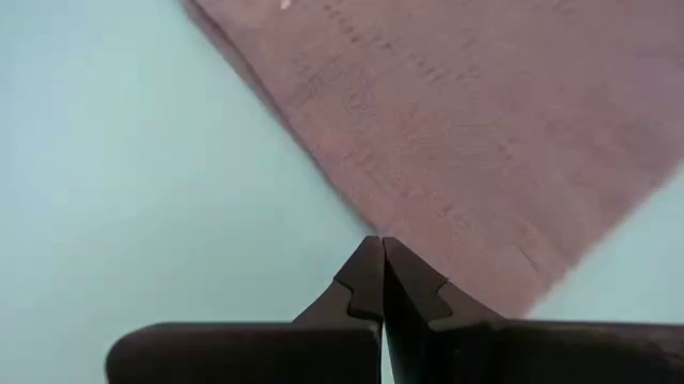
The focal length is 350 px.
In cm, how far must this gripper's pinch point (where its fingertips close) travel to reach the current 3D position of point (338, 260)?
8.7

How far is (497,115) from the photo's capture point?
7.89 inches

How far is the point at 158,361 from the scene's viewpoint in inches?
1.39

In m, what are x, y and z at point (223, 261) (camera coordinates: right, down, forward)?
(-0.065, 0.038, 0.192)

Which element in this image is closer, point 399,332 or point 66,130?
point 399,332

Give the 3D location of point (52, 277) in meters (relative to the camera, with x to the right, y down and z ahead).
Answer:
(-0.157, 0.046, 0.186)

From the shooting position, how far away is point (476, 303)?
0.064 metres

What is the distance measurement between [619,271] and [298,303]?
183 mm

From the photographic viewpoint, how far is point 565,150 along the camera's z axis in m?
0.198

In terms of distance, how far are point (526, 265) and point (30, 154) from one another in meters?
0.294

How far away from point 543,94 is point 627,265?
0.110 meters

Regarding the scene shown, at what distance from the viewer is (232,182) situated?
204 millimetres

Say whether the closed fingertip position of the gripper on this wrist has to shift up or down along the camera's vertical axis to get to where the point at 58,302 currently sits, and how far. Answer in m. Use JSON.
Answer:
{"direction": "down", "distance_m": 0.040}

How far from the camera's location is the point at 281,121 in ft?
0.699

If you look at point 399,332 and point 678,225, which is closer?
point 399,332

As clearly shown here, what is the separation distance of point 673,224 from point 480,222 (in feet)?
0.385

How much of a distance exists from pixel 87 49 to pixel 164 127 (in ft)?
0.259

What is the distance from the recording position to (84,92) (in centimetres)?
21.6

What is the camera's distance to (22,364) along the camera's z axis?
17.4 cm

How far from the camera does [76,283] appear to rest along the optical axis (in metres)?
0.186

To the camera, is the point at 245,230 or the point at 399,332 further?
the point at 245,230

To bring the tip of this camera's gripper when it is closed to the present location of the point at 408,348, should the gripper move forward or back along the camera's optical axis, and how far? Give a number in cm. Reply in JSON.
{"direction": "back", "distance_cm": 3.8}

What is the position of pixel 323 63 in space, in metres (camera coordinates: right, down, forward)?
(-0.011, -0.079, 0.210)

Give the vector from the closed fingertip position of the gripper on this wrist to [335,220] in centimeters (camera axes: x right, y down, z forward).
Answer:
(-1.4, -0.3, 9.0)

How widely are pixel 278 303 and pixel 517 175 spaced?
0.498 feet
